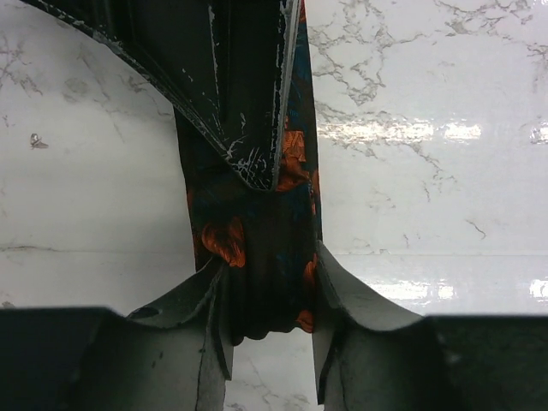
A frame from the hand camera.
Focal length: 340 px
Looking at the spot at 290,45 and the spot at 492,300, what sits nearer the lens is the spot at 290,45.
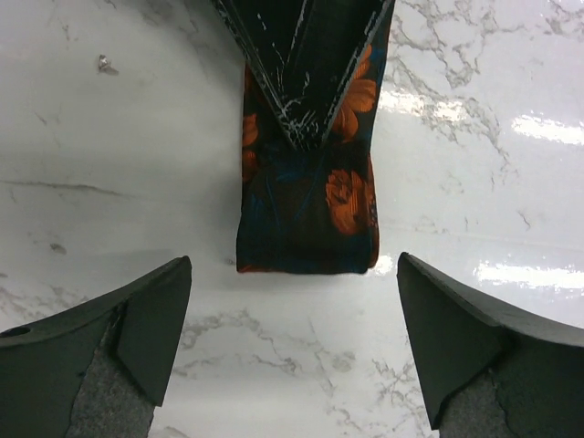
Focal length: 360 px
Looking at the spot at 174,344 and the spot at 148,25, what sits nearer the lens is the spot at 174,344.
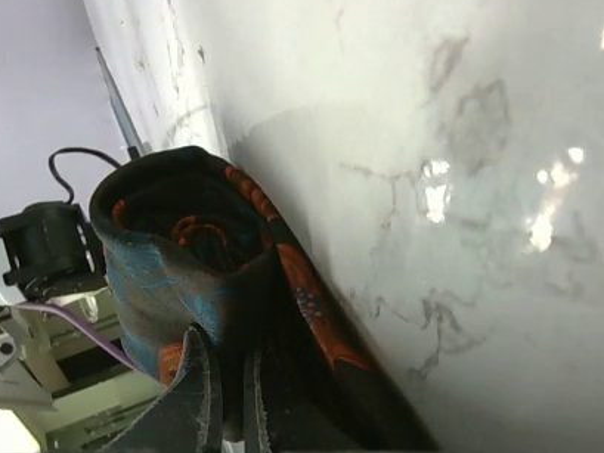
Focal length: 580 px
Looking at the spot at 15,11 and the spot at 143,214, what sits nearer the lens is the spot at 143,214.
